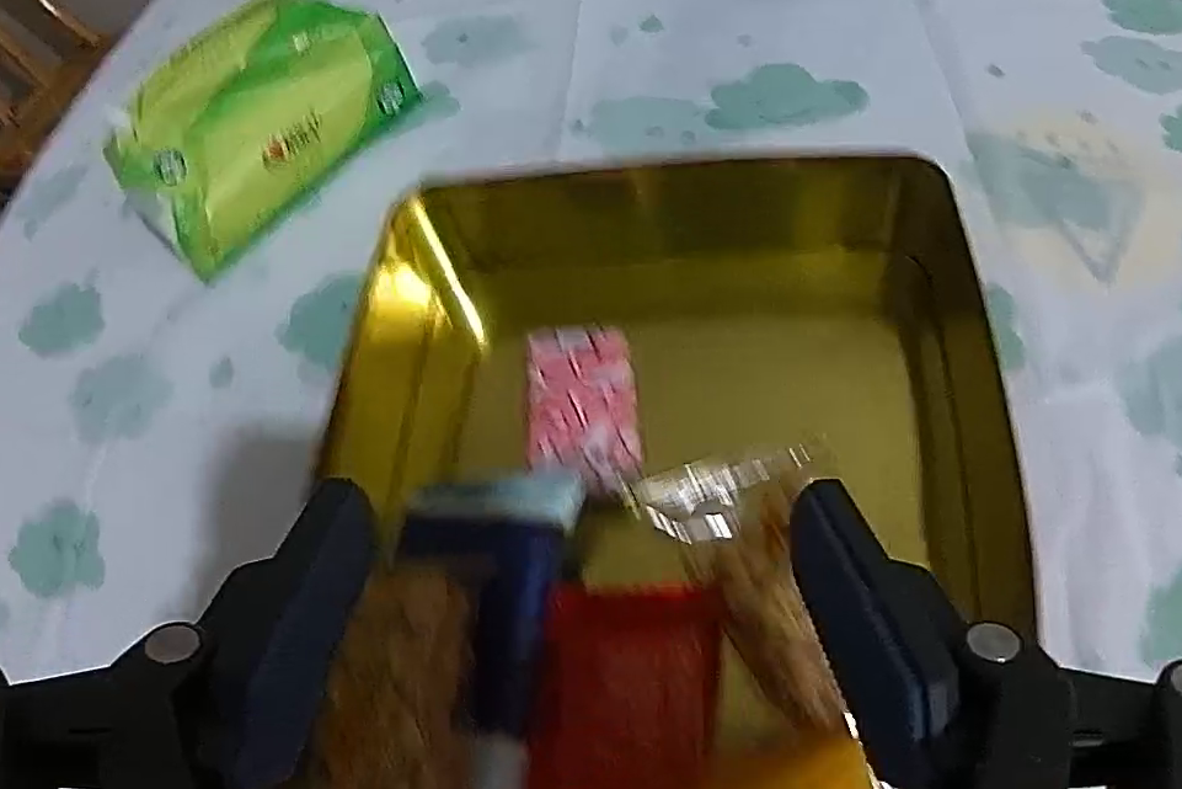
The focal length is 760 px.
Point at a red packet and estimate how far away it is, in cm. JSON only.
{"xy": [579, 372], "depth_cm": 22.0}
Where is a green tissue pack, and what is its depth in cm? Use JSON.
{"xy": [285, 83], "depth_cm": 30.2}
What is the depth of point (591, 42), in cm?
35.4
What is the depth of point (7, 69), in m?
1.20
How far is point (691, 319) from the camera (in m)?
0.25
